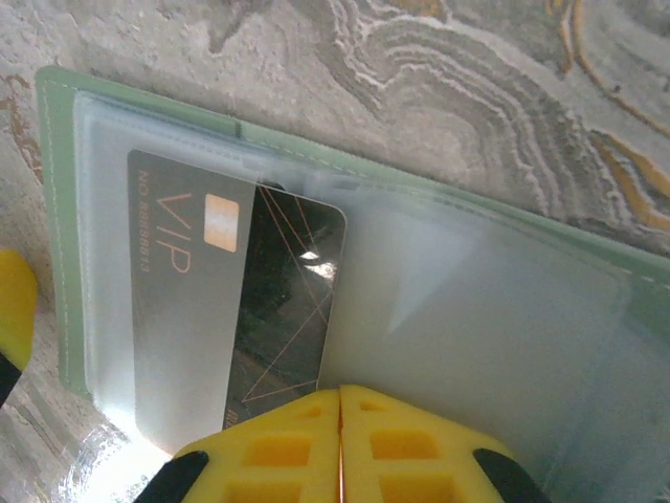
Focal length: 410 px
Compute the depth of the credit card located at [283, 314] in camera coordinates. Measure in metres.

0.097 metres or so.

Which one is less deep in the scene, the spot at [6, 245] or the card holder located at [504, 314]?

Going with the card holder located at [504, 314].

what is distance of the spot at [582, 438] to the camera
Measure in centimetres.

Roughly 7.6 centimetres from the viewpoint.

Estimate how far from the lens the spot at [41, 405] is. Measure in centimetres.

16.8 centimetres or so.

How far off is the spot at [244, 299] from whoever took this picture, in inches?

It's about 4.0 inches away.

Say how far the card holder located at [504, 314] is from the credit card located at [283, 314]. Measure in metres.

approx 0.049 metres

